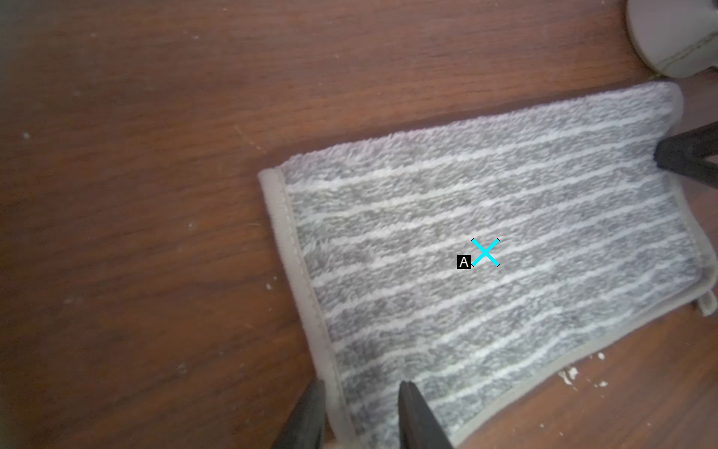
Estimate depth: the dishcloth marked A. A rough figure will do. about 13 centimeters
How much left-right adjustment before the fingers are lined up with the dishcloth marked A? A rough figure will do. right by 6 centimeters
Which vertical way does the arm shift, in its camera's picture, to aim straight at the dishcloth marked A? up
